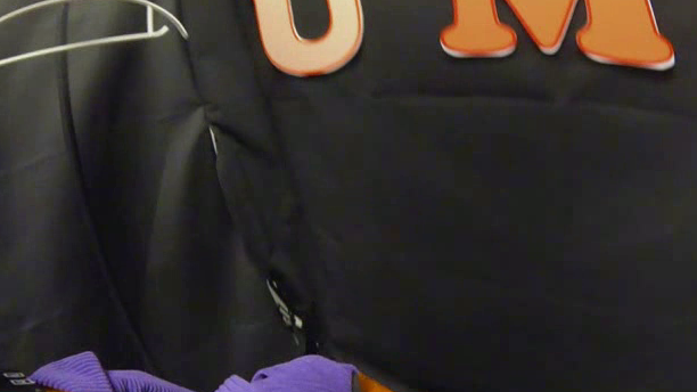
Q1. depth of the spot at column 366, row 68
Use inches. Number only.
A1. 26.4

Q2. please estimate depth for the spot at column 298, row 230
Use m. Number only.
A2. 1.032

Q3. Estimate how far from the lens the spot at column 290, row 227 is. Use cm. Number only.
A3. 107.5

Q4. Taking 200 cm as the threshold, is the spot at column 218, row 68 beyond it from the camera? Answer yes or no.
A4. No

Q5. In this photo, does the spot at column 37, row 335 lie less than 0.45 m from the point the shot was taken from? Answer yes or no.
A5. No

